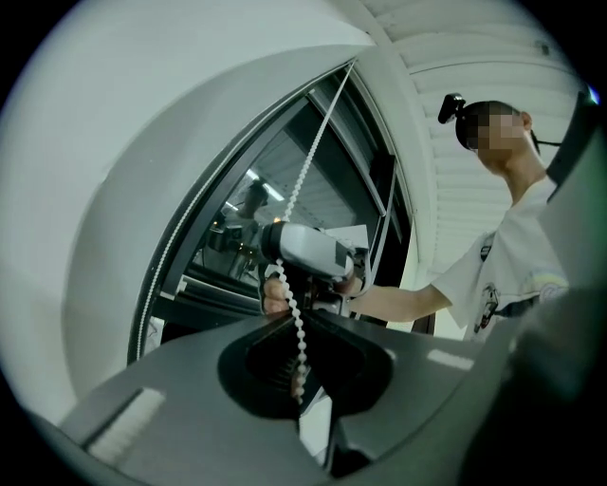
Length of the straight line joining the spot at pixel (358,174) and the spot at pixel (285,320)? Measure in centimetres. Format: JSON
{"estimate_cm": 72.4}
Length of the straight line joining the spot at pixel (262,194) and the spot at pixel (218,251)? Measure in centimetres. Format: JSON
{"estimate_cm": 18.1}
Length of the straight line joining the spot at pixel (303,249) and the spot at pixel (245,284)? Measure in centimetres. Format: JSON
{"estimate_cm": 31.6}
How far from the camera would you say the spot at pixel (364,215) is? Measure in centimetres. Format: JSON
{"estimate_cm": 74.6}
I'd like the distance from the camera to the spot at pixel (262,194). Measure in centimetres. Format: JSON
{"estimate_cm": 36.2}
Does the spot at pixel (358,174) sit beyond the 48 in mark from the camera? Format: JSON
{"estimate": false}
